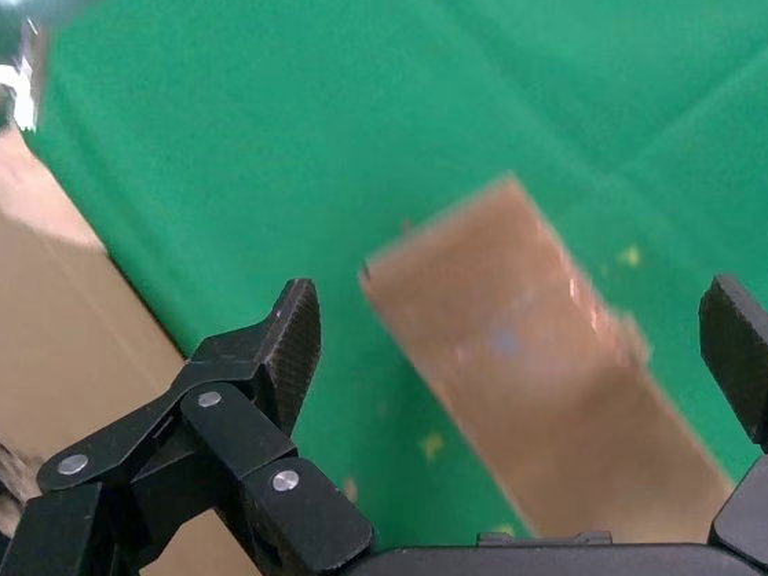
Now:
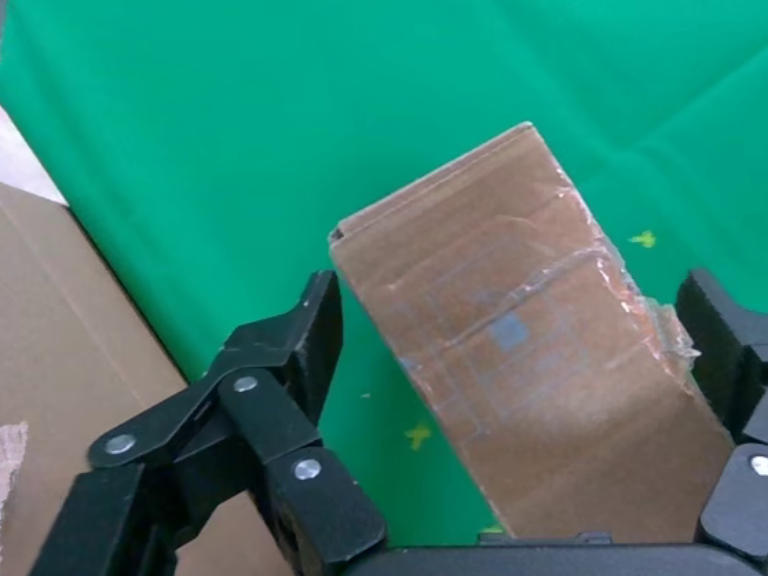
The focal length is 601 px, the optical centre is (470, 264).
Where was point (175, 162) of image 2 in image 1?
[200, 207]
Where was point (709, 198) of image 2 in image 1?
[688, 215]
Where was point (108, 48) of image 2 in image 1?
[137, 108]
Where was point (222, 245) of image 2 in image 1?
[245, 279]
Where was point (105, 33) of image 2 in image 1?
[134, 95]
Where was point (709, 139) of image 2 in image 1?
[685, 160]
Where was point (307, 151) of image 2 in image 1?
[318, 191]
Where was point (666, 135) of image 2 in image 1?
[645, 159]
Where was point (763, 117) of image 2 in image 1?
[734, 138]
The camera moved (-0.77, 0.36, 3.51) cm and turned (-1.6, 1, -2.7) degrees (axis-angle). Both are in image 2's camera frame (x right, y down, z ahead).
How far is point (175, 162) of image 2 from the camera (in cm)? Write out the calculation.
Same point in image 1: (200, 207)
Lens distortion: small
With the camera's turn undone = (200, 207) rotated by (1.6, -1, 2.7) degrees = (190, 176)
Parallax in x = 190 − 175 = 15 px
Pixels from centre = 190 − 470 = -280 px
Depth = (focal length × move right − pixels from centre × move ahead) / parallax = (601 × (-0.77) − (-280) × 3.51) / 15 = (-462.77 − (-982.8)) / 15 = 520.03 / 15 = 34.7 cm
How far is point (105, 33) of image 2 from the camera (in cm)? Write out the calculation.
Same point in image 1: (134, 95)
Lens distortion: small
With the camera's turn undone = (134, 95) rotated by (1.6, -1, 2.7) degrees = (126, 59)
Parallax in y = 59 − 33 = 26 px
Pixels from centre = 59 − 264 = -205 px
Depth = (focal length × move down − pixels from centre × move ahead) / parallax = (601 × 0.36 − (-205) × 3.51) / 26 = (216.36 − (-719.55)) / 26 = 935.91 / 26 = 36.0 cm
